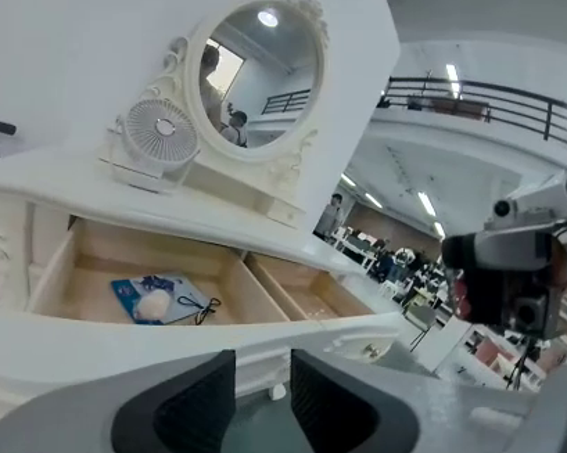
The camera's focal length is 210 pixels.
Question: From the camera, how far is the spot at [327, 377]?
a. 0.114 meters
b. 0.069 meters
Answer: b.

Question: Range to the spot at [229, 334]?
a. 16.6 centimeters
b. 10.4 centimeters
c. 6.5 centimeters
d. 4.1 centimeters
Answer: a.

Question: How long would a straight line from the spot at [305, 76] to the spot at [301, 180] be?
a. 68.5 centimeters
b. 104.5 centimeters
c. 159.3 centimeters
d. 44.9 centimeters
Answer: d.

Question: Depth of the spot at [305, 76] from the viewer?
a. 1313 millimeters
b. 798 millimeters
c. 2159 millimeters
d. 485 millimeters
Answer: b.

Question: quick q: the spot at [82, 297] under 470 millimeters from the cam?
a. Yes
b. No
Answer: a.

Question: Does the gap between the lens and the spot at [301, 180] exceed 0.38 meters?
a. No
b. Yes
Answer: b.

